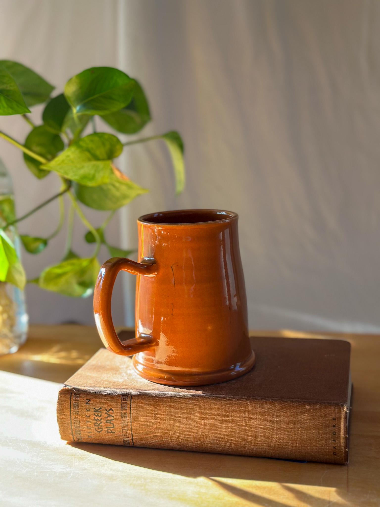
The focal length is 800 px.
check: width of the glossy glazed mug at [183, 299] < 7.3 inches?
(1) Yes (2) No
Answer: 1
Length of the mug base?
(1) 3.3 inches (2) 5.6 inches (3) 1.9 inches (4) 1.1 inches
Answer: 1
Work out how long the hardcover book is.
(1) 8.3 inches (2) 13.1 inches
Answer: 1
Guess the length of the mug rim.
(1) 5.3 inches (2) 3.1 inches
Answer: 2
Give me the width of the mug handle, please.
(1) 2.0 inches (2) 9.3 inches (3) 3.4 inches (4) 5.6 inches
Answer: 1
